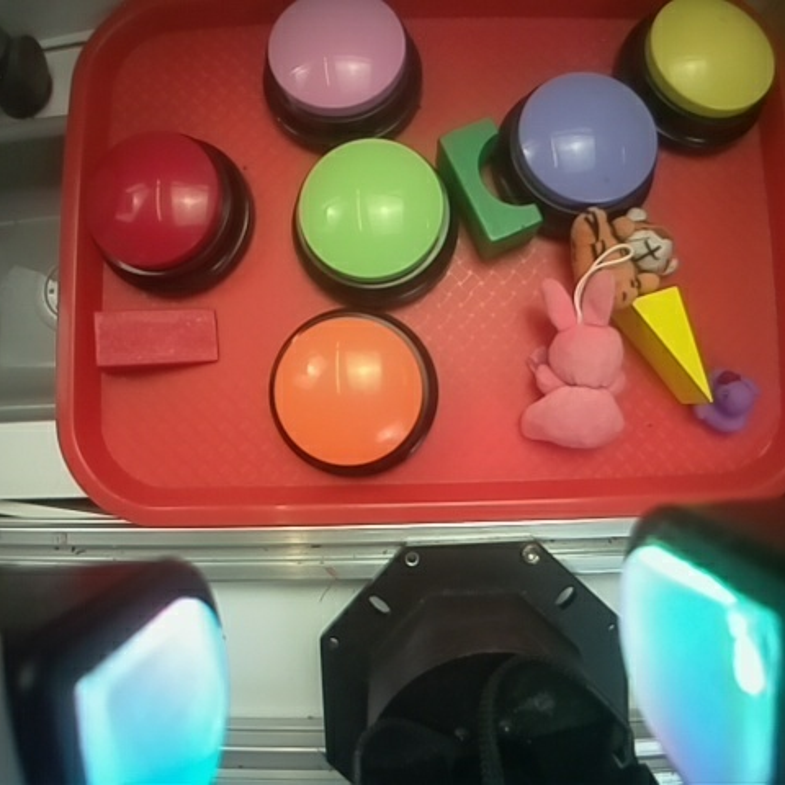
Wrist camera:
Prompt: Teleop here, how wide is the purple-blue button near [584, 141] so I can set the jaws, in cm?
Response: Somewhere near 7.5 cm.

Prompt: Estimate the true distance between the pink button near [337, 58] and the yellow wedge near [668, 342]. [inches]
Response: They're about 8.6 in apart.

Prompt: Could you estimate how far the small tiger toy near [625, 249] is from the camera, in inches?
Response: Around 10.4 in.

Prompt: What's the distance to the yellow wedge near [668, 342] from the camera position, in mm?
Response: Close to 263 mm.

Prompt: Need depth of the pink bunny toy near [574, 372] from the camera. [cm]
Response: 25.9 cm.

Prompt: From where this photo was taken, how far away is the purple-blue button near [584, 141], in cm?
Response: I'd estimate 26.1 cm.

